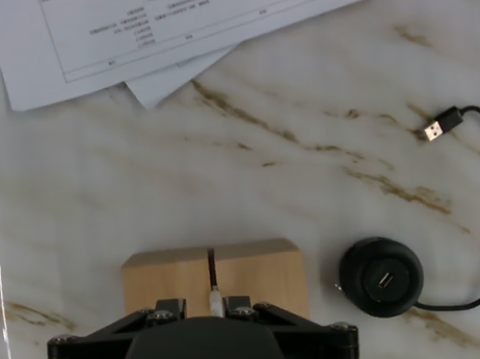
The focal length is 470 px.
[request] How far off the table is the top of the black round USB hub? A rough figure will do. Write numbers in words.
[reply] Two centimetres
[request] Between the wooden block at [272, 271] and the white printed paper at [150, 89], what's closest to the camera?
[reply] The wooden block
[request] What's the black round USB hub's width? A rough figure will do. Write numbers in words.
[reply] Six centimetres
